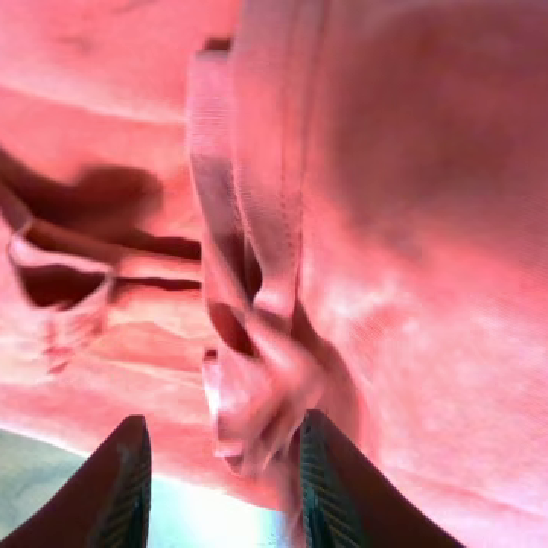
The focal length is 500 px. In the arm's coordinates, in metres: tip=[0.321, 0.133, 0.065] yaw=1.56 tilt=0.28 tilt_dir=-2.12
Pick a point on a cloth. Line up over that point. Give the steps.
Cloth: pixel (451, 160)
Going straight down, the gripper lands at: (264, 347)
Error right in the picture: about 0.044 m
Error up in the picture: about 0.052 m
Picture right, in the arm's axes = (cos(yaw), sin(yaw)) = (cos(1.56), sin(1.56)) = (0.011, 1.000)
Picture up, in the arm's axes = (-sin(yaw), cos(yaw)) = (-1.000, 0.011)
Move = error right * picture right + error up * picture up = 0.044 * (0.011, 1.000) + 0.052 * (-1.000, 0.011) = (-0.052, 0.045) m
Target = tip + move = (0.321, 0.133) + (-0.052, 0.045) = (0.269, 0.178) m
Length of the move = sqrt((-0.052)^2 + 0.045^2) = 0.069 m
Lined up to begin with (within 0.02 m)? 0.069 >= 0.02, so no
